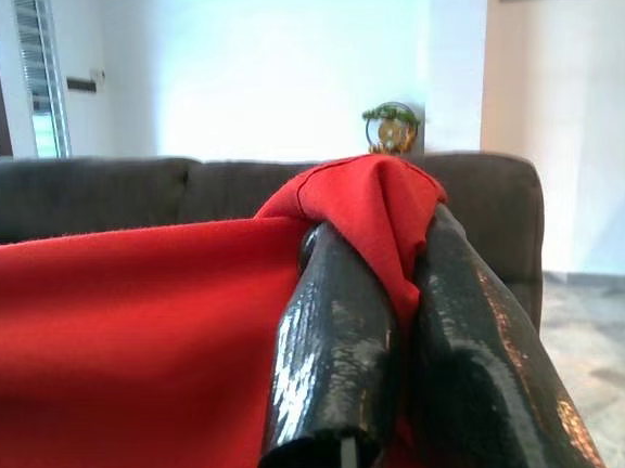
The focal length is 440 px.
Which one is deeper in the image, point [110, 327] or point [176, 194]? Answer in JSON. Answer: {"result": "point [176, 194]"}
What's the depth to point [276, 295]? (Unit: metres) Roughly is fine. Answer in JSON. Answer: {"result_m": 0.09}
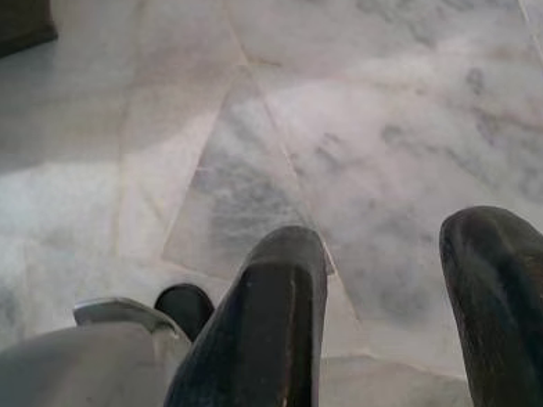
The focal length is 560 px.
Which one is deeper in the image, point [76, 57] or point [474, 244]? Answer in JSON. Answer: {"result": "point [76, 57]"}
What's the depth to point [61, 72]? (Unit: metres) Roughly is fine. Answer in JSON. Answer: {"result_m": 0.61}
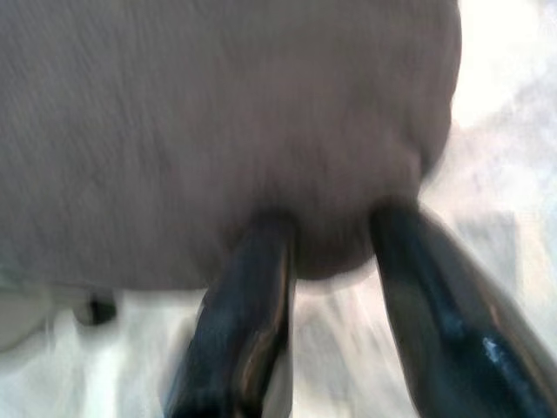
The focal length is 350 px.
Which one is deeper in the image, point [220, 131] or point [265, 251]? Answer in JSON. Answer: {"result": "point [220, 131]"}
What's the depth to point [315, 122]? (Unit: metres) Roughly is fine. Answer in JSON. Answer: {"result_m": 0.09}
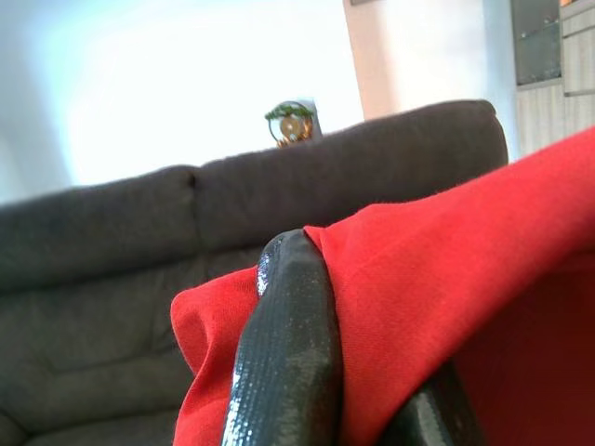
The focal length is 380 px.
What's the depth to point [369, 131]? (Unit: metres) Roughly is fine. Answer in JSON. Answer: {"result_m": 0.79}
